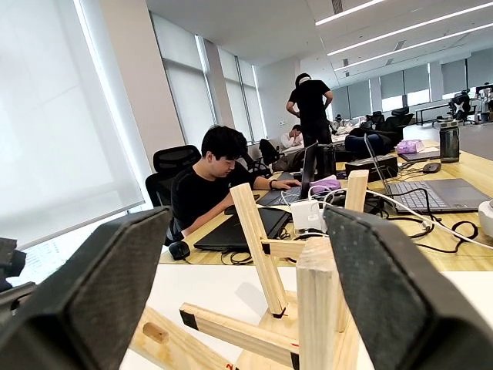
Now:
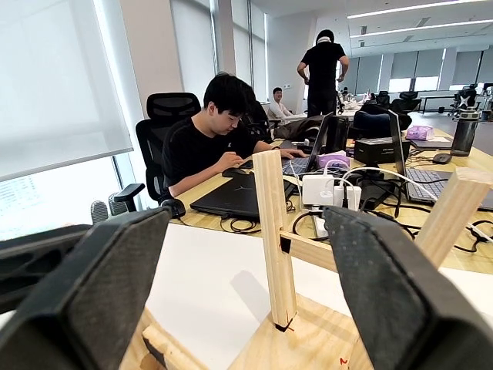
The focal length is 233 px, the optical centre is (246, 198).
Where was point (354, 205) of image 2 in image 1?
hidden
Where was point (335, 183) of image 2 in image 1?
[320, 207]
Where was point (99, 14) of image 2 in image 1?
[107, 92]
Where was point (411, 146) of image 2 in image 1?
[402, 160]
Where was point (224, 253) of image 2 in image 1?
[224, 285]
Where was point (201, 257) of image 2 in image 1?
[203, 292]
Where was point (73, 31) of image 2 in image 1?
[86, 109]
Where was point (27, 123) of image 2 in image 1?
[49, 193]
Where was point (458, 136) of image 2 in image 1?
[443, 144]
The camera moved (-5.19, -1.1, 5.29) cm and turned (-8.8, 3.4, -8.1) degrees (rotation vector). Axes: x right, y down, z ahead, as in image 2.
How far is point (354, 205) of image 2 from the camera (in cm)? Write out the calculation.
Match in image 1: hidden, so can't triangulate
Depth by eye ≈ 49.4 cm
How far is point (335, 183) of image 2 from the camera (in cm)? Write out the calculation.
Match in image 1: (320, 207)
Lens distortion: small
Corrected for the turn = (320, 207) rotated by (8.8, -3.4, 8.1) degrees = (306, 181)
Parallax in x = 306 - 335 = -29 px
Pixels from centre = 306 - 246 = 60 px
Depth = (focal length · move right - pixels from centre · move ahead) / parallax = (233 · (-5.19) - 60 · 5.29) / (-29) = (-1209.27 - 317.4) / (-29) = -1526.67 / (-29) = 52.6 cm
